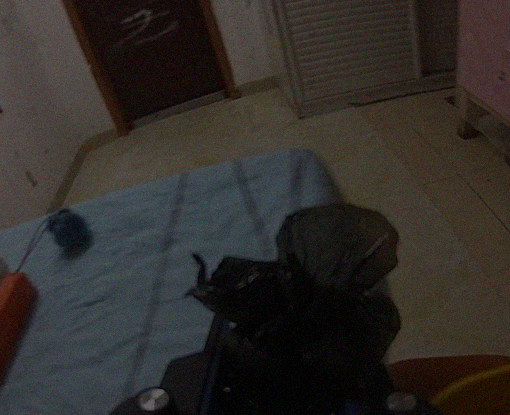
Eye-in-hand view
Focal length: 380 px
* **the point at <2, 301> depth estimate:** 228 mm
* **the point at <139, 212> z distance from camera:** 297 mm
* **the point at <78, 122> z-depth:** 2459 mm
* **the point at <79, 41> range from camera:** 2112 mm
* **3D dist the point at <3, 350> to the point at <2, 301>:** 37 mm
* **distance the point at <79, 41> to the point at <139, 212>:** 2376 mm
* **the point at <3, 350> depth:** 213 mm
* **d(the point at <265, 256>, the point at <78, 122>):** 2651 mm
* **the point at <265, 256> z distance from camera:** 226 mm
